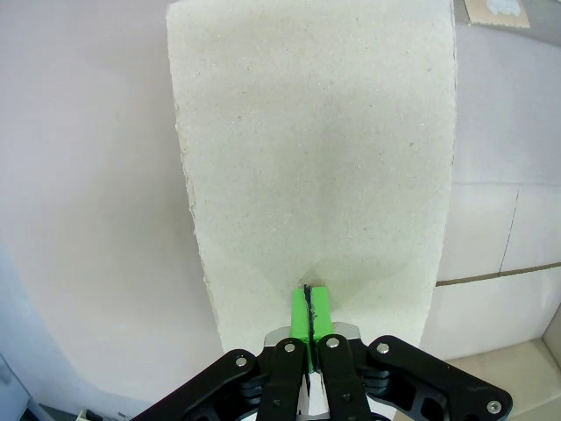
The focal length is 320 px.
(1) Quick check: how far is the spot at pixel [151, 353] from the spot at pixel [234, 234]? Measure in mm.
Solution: 299 millimeters
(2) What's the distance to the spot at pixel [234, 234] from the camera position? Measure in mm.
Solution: 145 millimeters
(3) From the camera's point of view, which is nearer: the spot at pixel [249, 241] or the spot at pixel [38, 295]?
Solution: the spot at pixel [249, 241]
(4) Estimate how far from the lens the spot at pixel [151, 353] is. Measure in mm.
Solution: 350 millimeters
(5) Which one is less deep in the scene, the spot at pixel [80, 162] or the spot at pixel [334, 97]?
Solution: the spot at pixel [334, 97]
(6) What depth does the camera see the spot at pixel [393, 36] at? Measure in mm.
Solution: 103 millimeters
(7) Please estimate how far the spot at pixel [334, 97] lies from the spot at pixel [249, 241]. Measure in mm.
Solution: 74 millimeters
